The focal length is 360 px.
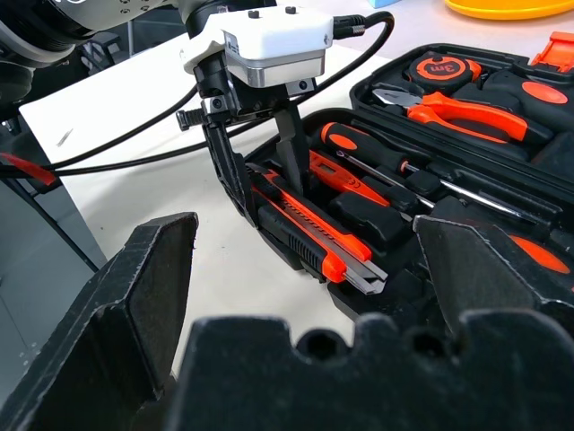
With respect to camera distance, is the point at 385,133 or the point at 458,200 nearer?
the point at 458,200

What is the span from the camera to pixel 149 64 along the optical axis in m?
0.573

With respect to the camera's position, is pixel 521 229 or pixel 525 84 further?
pixel 525 84

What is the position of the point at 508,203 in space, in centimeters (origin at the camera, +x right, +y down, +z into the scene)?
(14.2, -0.7, 22.6)

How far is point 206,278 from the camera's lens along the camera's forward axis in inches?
9.91

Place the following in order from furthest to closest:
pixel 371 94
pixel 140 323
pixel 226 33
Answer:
pixel 371 94, pixel 226 33, pixel 140 323

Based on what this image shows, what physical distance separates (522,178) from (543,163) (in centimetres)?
2.5

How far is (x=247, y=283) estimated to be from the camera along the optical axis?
242 mm

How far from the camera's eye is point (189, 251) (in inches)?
3.75

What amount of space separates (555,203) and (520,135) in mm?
73

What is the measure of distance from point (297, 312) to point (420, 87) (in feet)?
0.760

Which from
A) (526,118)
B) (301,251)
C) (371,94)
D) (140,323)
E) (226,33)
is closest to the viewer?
(140,323)

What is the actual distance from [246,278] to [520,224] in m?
0.176

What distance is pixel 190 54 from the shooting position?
0.199m

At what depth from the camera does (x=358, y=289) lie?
201 millimetres

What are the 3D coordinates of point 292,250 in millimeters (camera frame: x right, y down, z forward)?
(6, 23, 224)

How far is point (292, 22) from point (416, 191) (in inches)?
5.65

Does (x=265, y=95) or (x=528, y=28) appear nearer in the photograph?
(x=265, y=95)

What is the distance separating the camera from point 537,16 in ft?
1.315

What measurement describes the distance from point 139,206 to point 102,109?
24.4cm

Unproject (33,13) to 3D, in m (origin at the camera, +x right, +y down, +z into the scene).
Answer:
(-0.156, -0.124, 0.221)

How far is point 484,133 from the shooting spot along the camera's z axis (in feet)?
0.877

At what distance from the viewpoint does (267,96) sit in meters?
0.217
